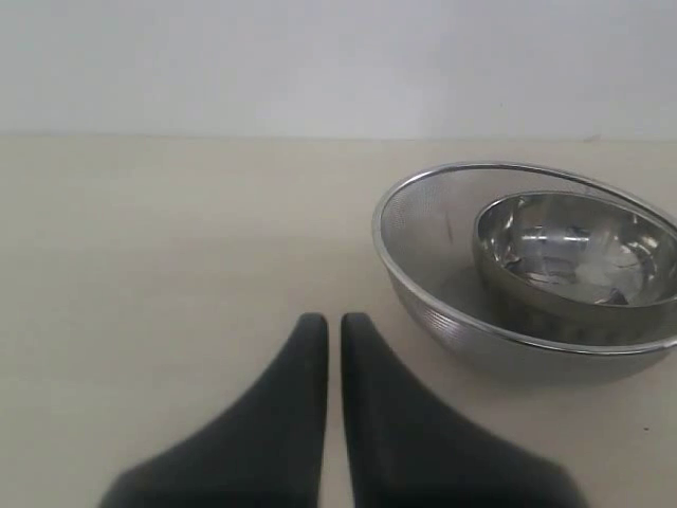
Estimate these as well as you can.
**Question:** how far the bowl at (577, 269) from gripper fingers
Tell me briefly.
**Answer:** roughly 28.1 cm

